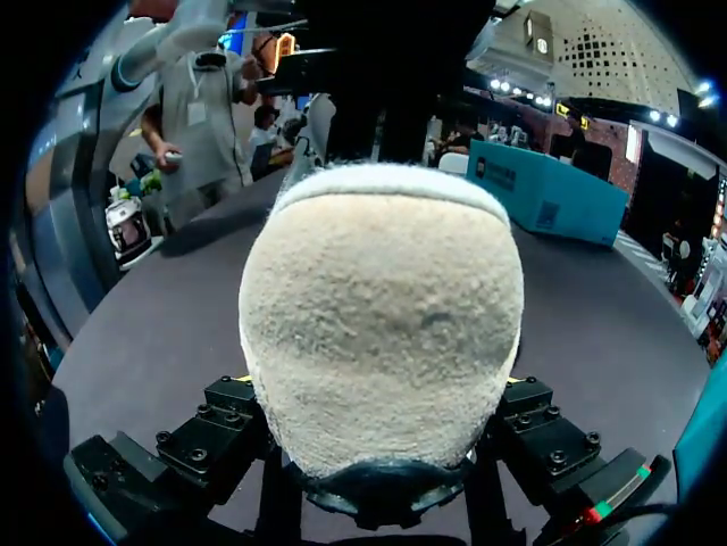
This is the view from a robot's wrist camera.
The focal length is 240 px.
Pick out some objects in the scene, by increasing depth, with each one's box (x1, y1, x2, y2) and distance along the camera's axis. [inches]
- teal box: [467, 141, 628, 247]; 12.4 in
- white chair: [438, 152, 469, 175]; 56.2 in

